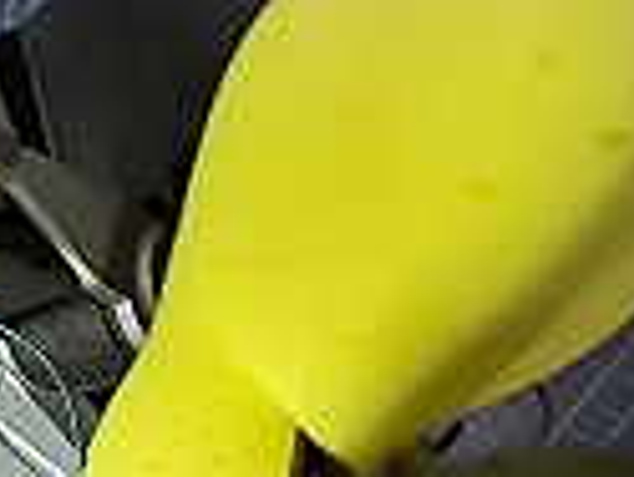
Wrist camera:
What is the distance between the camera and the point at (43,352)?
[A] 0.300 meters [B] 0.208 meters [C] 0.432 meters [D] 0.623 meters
A

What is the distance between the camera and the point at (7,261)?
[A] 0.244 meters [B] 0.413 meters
A

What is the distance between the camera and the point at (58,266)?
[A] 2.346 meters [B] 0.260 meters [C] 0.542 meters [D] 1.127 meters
B

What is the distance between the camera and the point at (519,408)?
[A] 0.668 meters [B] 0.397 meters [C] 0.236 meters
A

